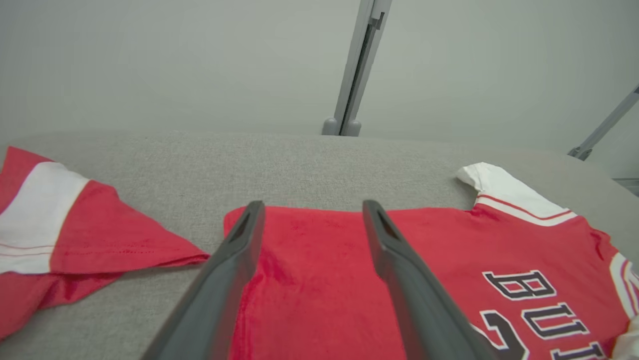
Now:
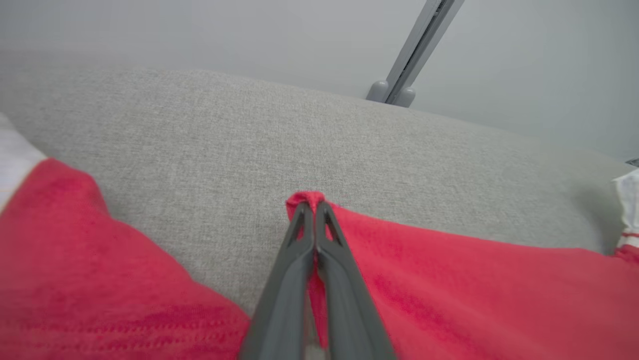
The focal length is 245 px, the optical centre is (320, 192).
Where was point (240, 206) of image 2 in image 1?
[196, 202]
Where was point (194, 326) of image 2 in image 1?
[164, 246]
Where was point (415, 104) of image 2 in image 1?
[365, 132]
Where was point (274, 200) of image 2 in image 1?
[217, 197]
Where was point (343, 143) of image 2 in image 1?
[269, 162]
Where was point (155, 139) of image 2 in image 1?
[146, 173]
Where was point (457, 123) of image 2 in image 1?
[366, 140]
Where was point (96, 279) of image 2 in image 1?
[117, 226]
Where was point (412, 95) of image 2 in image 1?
[359, 125]
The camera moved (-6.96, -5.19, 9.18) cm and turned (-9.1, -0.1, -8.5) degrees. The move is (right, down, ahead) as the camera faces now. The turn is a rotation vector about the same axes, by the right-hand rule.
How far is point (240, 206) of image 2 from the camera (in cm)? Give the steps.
Match in image 1: (196, 202)
Lens distortion: small
Corrected for the turn = (196, 202) rotated by (9.1, 0.1, 8.5) degrees = (198, 144)
Disparity in y = 144 − 206 = -62 px
Pixels from centre = 144 − 192 = -48 px
Depth = (focal length × move down − pixels from centre × move ahead) / disparity = (245 × (-5.19) − (-48) × 9.18) / (-62) = (-1271.55 − (-440.64)) / (-62) = -830.91 / (-62) = 13.4 cm
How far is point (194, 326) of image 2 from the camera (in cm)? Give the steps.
Match in image 1: (164, 246)
Lens distortion: small
Corrected for the turn = (164, 246) rotated by (9.1, 0.1, 8.5) degrees = (164, 183)
Disparity in y = 183 − 326 = -143 px
Pixels from centre = 183 − 192 = -9 px
Depth = (focal length × move down − pixels from centre × move ahead) / disparity = (245 × (-5.19) − (-9) × 9.18) / (-143) = (-1271.55 − (-82.62)) / (-143) = -1188.93 / (-143) = 8.3 cm
